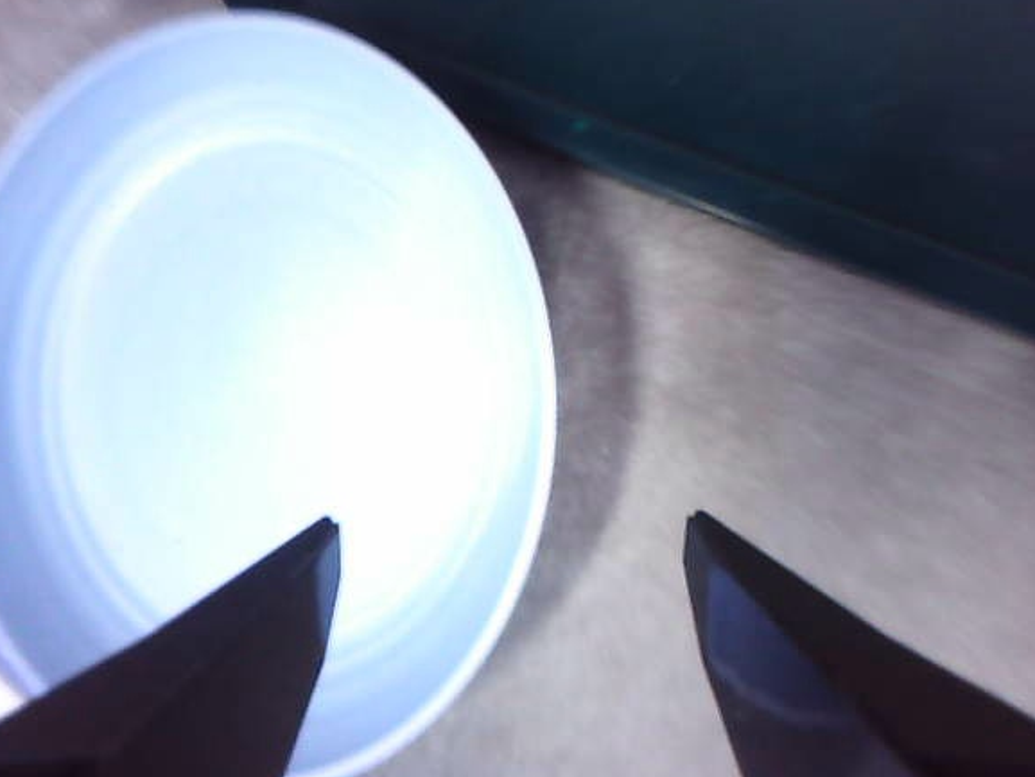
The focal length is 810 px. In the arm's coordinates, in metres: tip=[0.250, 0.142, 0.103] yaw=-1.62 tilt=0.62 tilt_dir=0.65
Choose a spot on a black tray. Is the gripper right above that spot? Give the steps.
Black tray: at (784, 79)
Going straight down, the gripper lands at: (642, 498)
Offset right in the picture: about 0.033 m
Offset up in the picture: about 0.094 m
Picture right, in the arm's axes = (cos(yaw), sin(yaw)) = (cos(-1.62), sin(-1.62)) = (-0.049, -0.999)
Picture up, in the arm's axes = (-sin(yaw), cos(yaw)) = (0.999, -0.049)
Move = offset right * picture right + offset up * picture up = 0.033 * (-0.049, -0.999) + 0.094 * (0.999, -0.049) = (0.092, -0.038) m
Goal = tip + move = (0.250, 0.142) + (0.092, -0.038) = (0.342, 0.104) m
Length of the move = sqrt(0.092^2 + (-0.038)^2) = 0.100 m
Lined up (within 0.02 m)? 0.100 >= 0.02, so no
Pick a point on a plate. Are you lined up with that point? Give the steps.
Plate: at (86, 241)
Going straight down, the gripper lands at: (642, 498)
Offset right in the picture: about -0.171 m
Offset up in the picture: about 0.070 m
Picture right, in the arm's axes = (cos(yaw), sin(yaw)) = (cos(-1.62), sin(-1.62)) = (-0.049, -0.999)
Picture up, in the arm's axes = (-sin(yaw), cos(yaw)) = (0.999, -0.049)
Move = offset right * picture right + offset up * picture up = -0.171 * (-0.049, -0.999) + 0.070 * (0.999, -0.049) = (0.078, 0.167) m
Goal = tip + move = (0.250, 0.142) + (0.078, 0.167) = (0.328, 0.309) m
Length of the move = sqrt(0.078^2 + 0.167^2) = 0.184 m
Lined up (within 0.02 m)? 0.184 >= 0.02, so no
